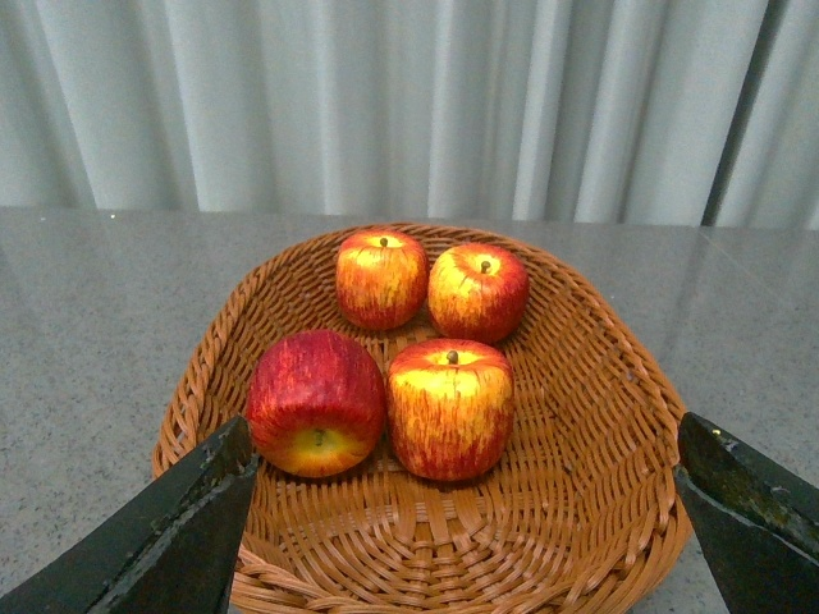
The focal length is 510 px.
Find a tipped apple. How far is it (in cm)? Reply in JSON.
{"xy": [316, 403], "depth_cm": 22.9}
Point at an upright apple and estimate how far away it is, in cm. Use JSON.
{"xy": [451, 407], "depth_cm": 23.7}
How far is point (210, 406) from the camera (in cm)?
24.9
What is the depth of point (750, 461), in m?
0.082
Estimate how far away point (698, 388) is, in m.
0.360
